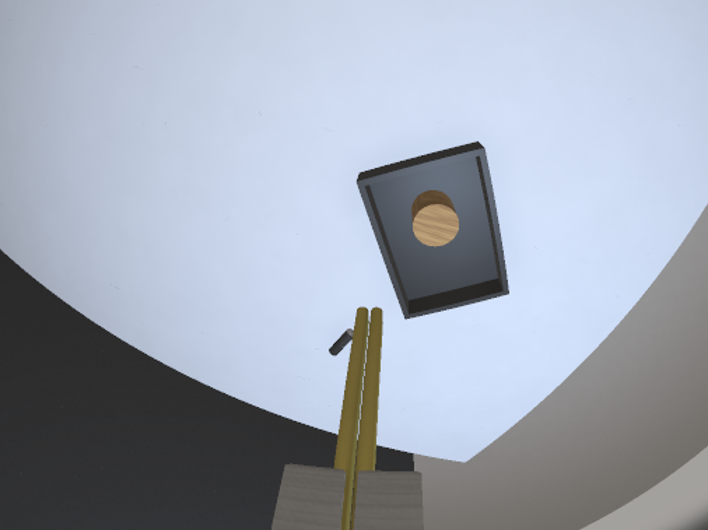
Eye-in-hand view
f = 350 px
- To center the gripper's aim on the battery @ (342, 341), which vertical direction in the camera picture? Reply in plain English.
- For the jaws to point directly at the battery @ (342, 341), the camera frame direction is down.
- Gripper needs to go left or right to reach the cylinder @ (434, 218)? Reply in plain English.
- Compared with the jaws, the cylinder @ (434, 218) is off to the right.
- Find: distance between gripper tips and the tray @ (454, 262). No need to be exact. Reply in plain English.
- The Euclidean distance from the gripper fingertips to the tray @ (454, 262) is 31 cm.
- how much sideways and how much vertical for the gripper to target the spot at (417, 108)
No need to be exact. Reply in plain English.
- For the TCP to aim directly at the spot at (417, 108), the required in-plane correction is 3 cm to the right and 4 cm up.
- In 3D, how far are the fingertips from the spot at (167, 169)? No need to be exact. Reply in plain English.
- The straight-line distance between the gripper tips and the spot at (167, 169) is 38 cm.
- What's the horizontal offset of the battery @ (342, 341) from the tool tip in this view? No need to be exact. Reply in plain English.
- Relative to the jaws, the side-to-side position of the battery @ (342, 341) is 7 cm to the left.
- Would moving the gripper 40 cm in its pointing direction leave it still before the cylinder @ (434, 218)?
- nope
